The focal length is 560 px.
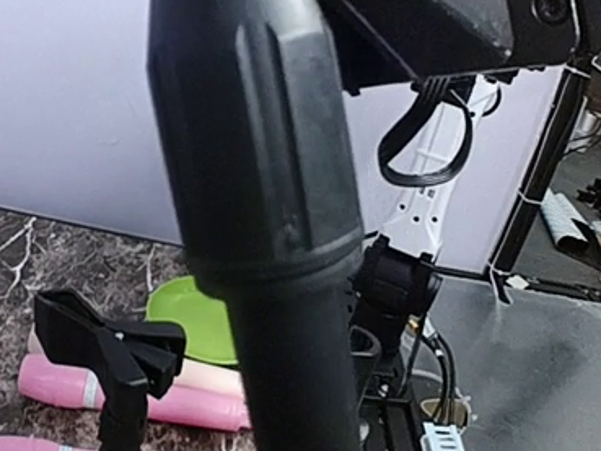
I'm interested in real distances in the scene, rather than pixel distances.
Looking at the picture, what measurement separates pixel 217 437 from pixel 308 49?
1.545 feet

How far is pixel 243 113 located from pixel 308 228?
0.01 metres

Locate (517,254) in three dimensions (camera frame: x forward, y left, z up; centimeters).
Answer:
(84.5, -34.5, -4.8)

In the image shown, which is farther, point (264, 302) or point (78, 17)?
point (78, 17)

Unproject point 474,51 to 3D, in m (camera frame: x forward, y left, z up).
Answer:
(0.098, -0.033, 0.032)

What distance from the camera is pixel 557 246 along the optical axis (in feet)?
10.69

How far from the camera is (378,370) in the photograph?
0.61 metres

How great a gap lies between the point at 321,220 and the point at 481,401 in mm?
616

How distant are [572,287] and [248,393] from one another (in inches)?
39.38

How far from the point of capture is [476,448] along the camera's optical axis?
536mm

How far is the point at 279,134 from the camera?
0.201 feet

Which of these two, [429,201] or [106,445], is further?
[429,201]

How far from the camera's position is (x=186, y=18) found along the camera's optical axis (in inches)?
2.35

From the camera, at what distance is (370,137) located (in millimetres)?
774

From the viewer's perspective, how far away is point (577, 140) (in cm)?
74.5

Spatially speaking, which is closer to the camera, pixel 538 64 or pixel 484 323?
pixel 538 64

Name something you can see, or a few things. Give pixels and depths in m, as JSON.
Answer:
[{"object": "pole", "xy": [285, 385], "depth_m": 0.072}]

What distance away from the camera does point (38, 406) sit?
44.4 cm
